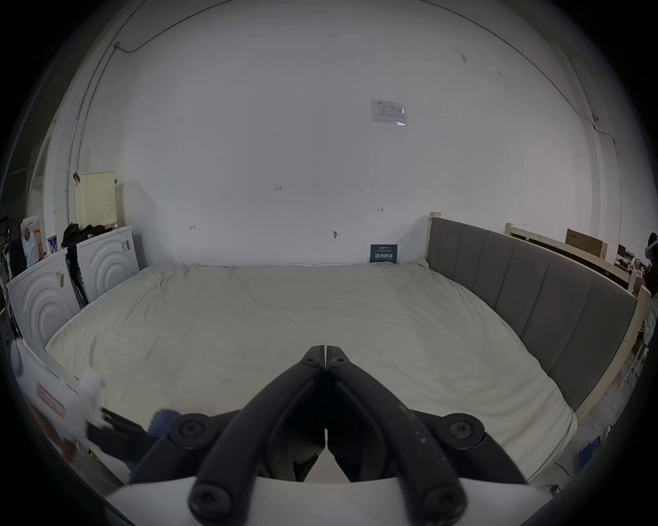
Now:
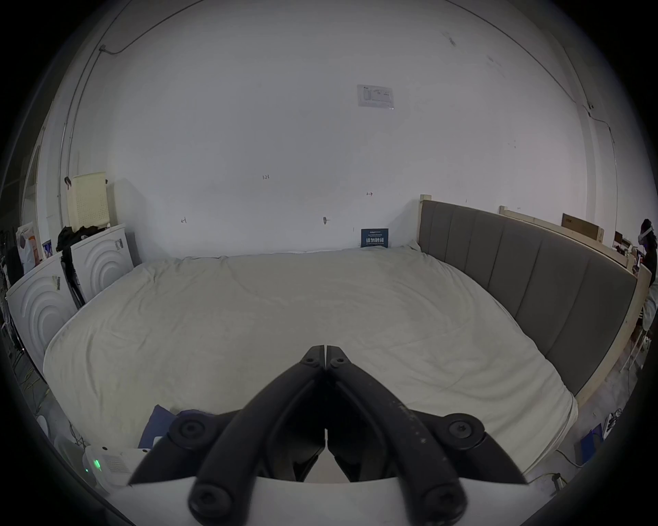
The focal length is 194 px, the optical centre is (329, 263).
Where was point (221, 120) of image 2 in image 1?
[235, 128]
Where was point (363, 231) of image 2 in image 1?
[372, 247]
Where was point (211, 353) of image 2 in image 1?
[221, 367]
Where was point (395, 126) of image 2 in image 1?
[407, 143]
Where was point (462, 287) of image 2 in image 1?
[470, 306]
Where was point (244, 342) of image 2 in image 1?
[256, 357]
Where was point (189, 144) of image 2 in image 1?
[202, 150]
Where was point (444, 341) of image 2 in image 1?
[453, 360]
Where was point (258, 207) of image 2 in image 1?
[269, 218]
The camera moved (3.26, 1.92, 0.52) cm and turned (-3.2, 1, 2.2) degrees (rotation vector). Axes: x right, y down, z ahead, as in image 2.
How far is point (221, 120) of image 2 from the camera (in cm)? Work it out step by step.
In image 1: (235, 128)
Lens distortion: too large to triangulate
Depth by eye ≈ 87.6 cm
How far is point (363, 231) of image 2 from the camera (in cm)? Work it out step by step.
In image 1: (372, 247)
Lens distortion: small
Without the rotation = (372, 247) rotated by (3.2, -1, -2.2) degrees = (368, 235)
Shift in x = 368 - 363 = 5 px, too small to triangulate
Depth by eye ≈ 119.4 cm
